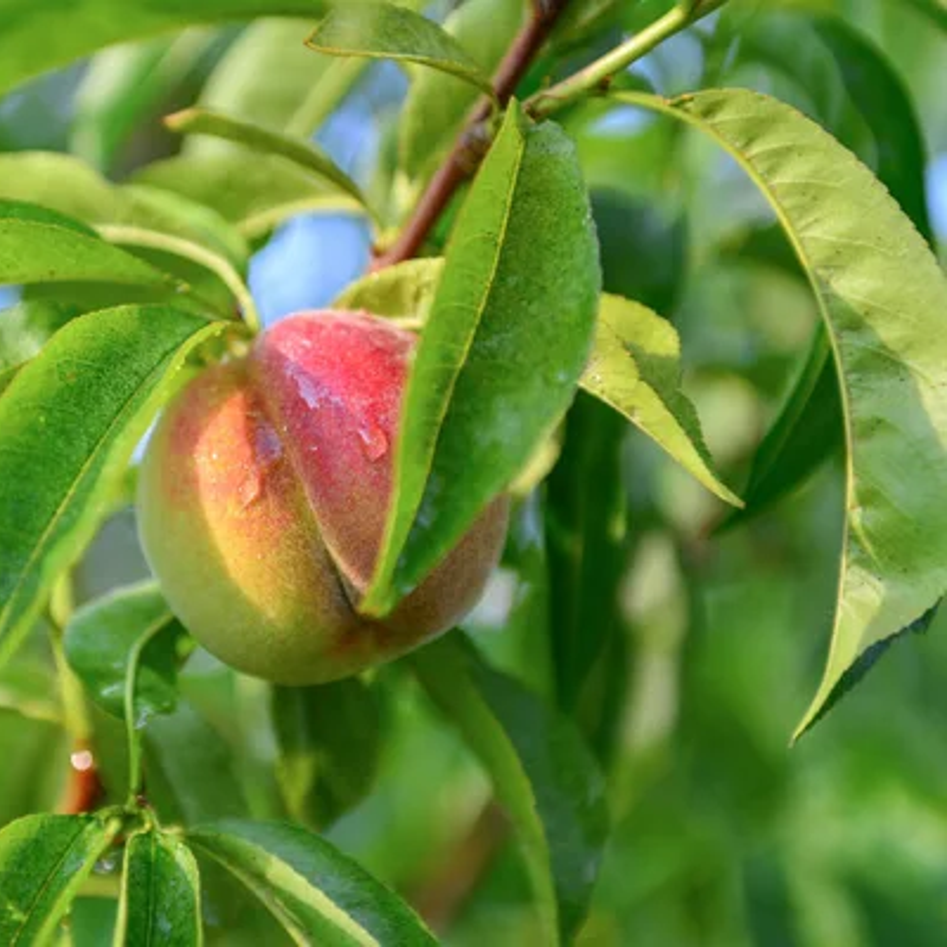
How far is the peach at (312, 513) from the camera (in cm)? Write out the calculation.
Endpoints: (223, 361), (401, 655)
Physical size ≈ 5.3 cm
Apparent size = √((401 − 223)² + (655 − 361)²) = 344 px
Focal length ≈ 3230 px
Depth = focal length × physical size / apparent size = 3230 × 5.3 / 344 = 49.8 cm
